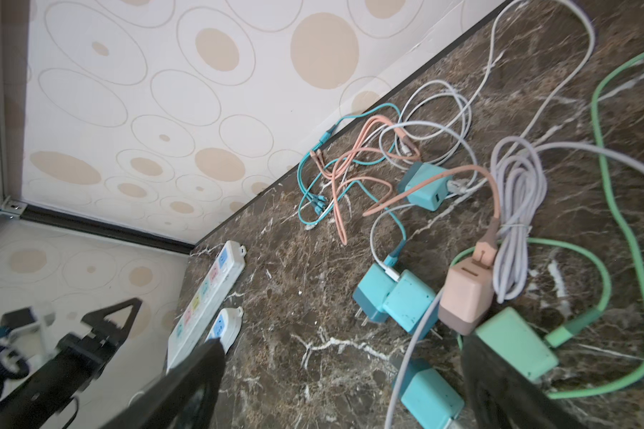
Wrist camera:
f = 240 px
Would the gripper be moving toward the green plug at (514, 343) if it shifted to the right? Yes or no?
yes
What's the horizontal direction, as seen in this image, that the pink plug at (466, 293) should be moved to line up with the gripper?
left
